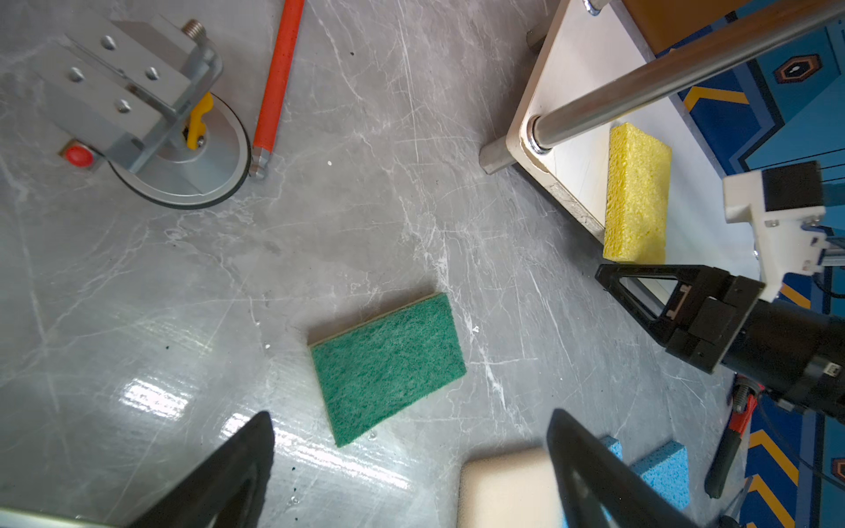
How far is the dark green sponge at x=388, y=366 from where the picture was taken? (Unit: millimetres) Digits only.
219

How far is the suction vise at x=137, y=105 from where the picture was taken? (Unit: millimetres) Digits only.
111

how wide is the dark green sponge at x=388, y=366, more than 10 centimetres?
no

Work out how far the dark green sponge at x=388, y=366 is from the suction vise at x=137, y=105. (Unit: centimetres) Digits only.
18.8

